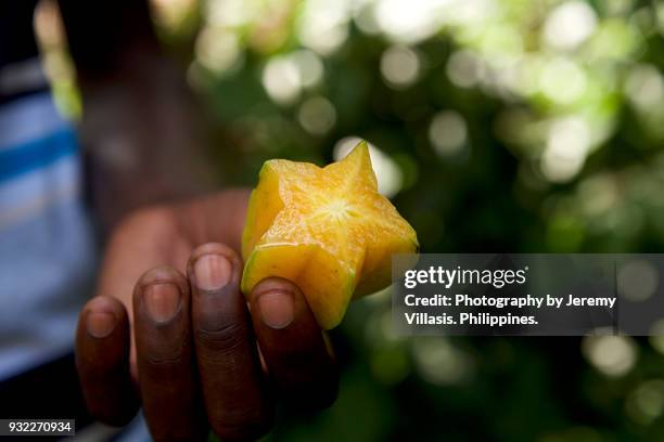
Straight-line distance, pixel (x=213, y=297) to the star-shaped fruit @ (x=322, y=231): 0.05 metres.
Straight-line distance, pixel (x=572, y=272) to pixel (x=615, y=232): 0.06 metres.
With pixel (x=144, y=323) set to zero depth, pixel (x=572, y=272) sits at 0.11 metres.
Of the two, pixel (x=615, y=232) and pixel (x=213, y=297), the one nearest the camera is pixel (x=213, y=297).
The range from the camera to the star-shaped fruit @ (x=322, y=231) is 0.44 metres.
